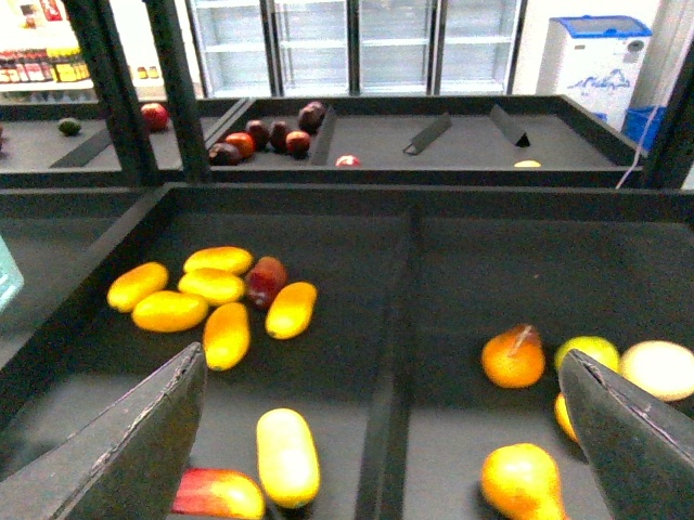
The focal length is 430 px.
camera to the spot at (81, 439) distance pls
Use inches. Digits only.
2.7
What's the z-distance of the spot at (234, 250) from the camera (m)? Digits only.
0.821
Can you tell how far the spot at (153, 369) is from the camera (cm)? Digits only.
63.2
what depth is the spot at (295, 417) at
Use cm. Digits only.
50.3
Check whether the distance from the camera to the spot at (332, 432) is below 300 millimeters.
No
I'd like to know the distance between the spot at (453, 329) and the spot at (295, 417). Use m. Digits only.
0.301
